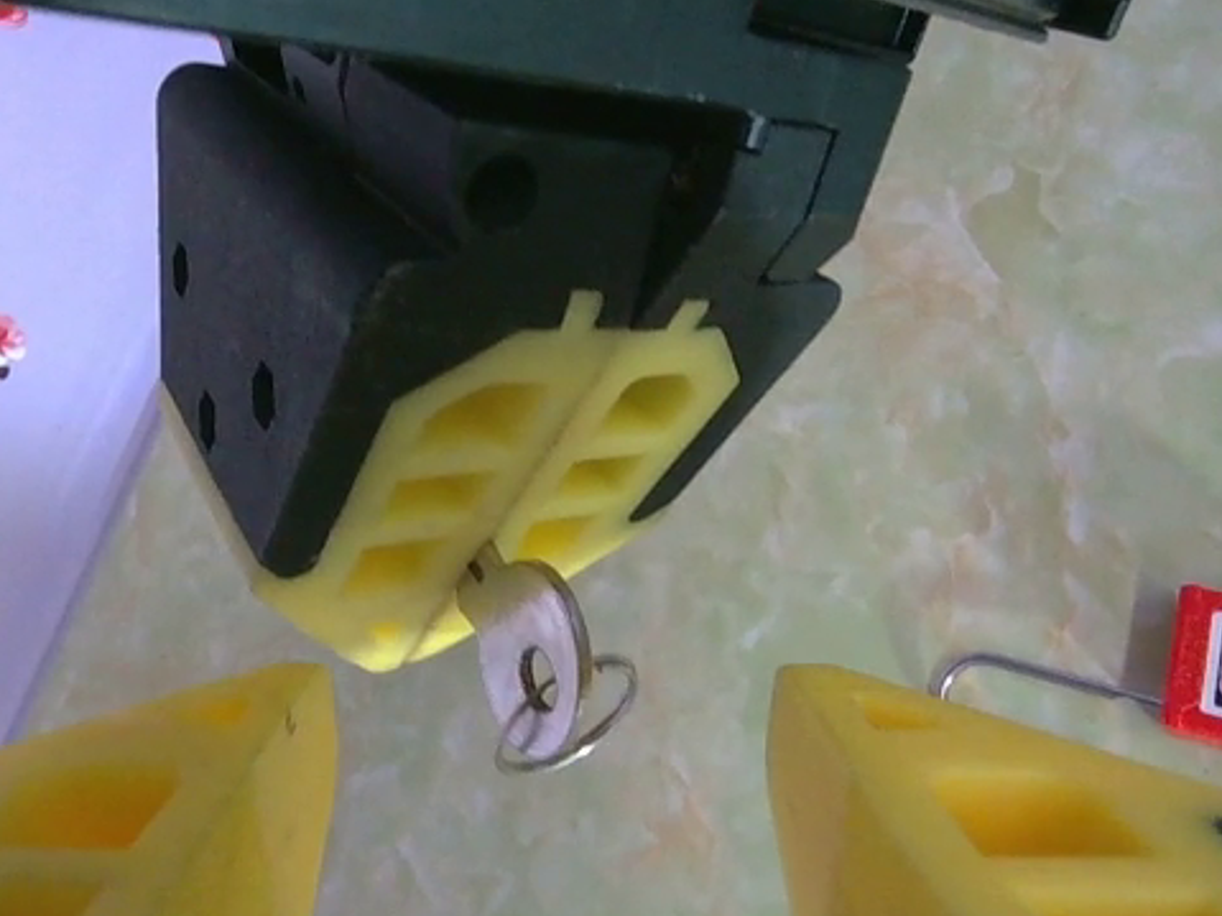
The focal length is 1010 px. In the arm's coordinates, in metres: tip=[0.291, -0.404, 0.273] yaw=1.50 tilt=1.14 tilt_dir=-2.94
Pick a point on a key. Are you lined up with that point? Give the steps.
Key: pixel (534, 623)
Spot straight below the gripper: (578, 663)
Gap right in the image ≈ -0.004 m
Gap up in the image ≈ 0.005 m
Image right, in the arm's axes = (cos(yaw), sin(yaw)) = (cos(1.50), sin(1.50)) = (0.071, 0.997)
Image up, in the arm's axes = (-sin(yaw), cos(yaw)) = (-0.997, 0.071)
Move = gap right × image right + gap up × image up = -0.004 × (0.071, 0.997) + 0.005 × (-0.997, 0.071) = (-0.005, -0.004) m
New position = tip + move = (0.291, -0.404) + (-0.005, -0.004) = (0.286, -0.408) m
Length of the move = √((-0.005)² + (-0.004)²) = 0.006 m
Lined up (within 0.02 m)? 0.006 < 0.02, so yes
